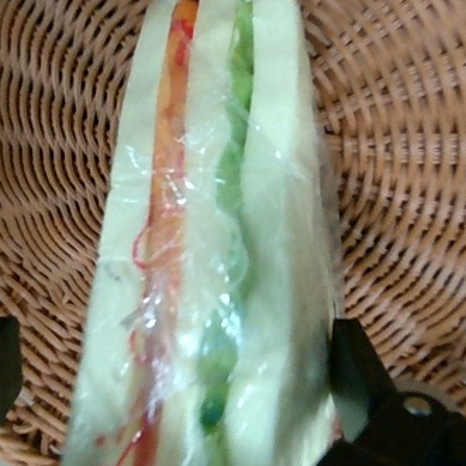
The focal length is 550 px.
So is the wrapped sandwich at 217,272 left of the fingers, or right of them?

Right.

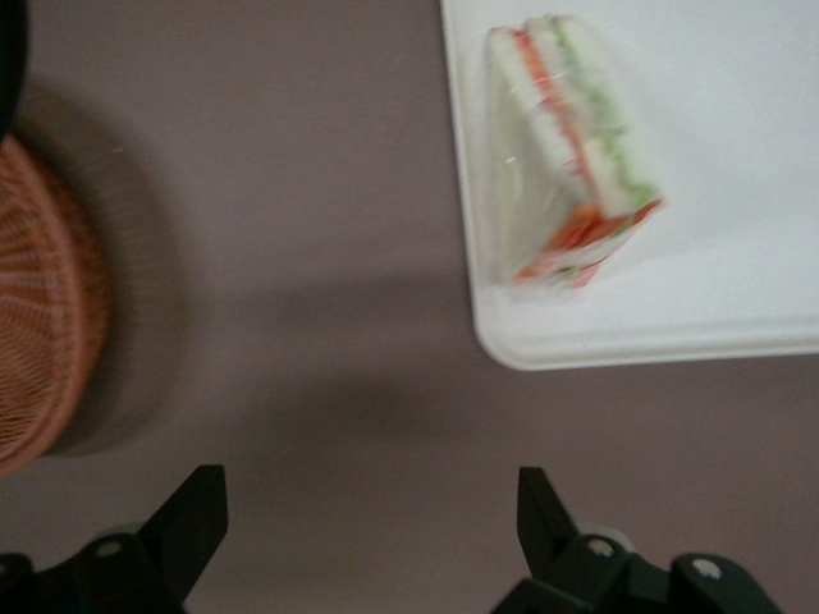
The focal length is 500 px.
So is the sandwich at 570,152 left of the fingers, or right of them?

Right.

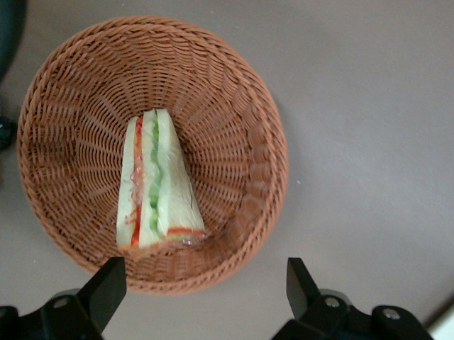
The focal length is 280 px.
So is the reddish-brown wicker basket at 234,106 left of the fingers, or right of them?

Right.

